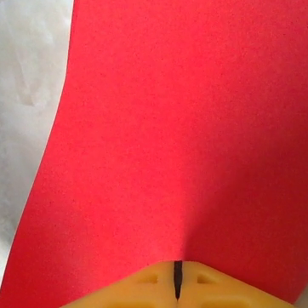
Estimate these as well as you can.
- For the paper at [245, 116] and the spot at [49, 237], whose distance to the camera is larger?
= spot at [49, 237]
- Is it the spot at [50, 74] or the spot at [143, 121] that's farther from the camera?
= spot at [50, 74]
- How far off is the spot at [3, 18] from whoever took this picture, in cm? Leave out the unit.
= 14.1
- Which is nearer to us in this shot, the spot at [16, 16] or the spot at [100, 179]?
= spot at [100, 179]
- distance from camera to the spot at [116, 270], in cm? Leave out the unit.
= 11.4
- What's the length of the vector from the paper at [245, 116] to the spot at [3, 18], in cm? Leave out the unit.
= 11.7
